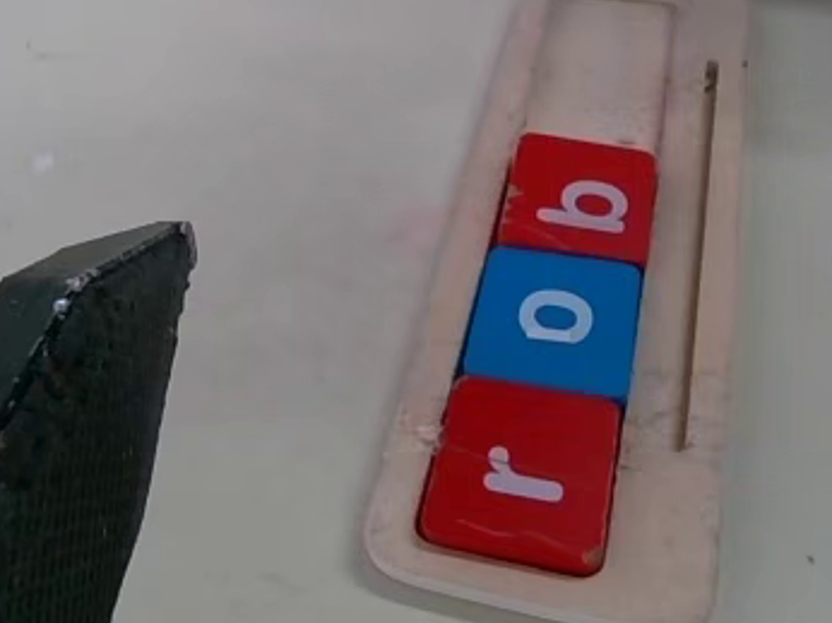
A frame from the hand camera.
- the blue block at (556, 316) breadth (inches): 1.2
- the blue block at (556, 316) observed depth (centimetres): 17.8
